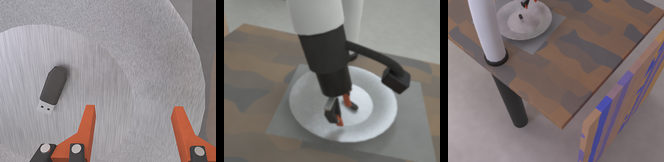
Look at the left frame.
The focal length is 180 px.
Please report the distance between the lens and the USB stick at <52, 90>. Use a full sentence. -> The distance from the camera to the USB stick at <52, 90> is 14.2cm.
Please report the distance between the lens and the plate at <103, 70>. Use a full sentence. -> The distance from the camera to the plate at <103, 70> is 14.1cm.
Please report the distance between the lens and the spot at <63, 103>. Use a full sentence. -> The distance from the camera to the spot at <63, 103> is 15.6cm.
Please report the distance between the lens and the spot at <46, 100>. Use a full sentence. -> The distance from the camera to the spot at <46, 100> is 14.6cm.
Please report the distance between the lens and the spot at <70, 46>. Use a full sentence. -> The distance from the camera to the spot at <70, 46> is 13.5cm.
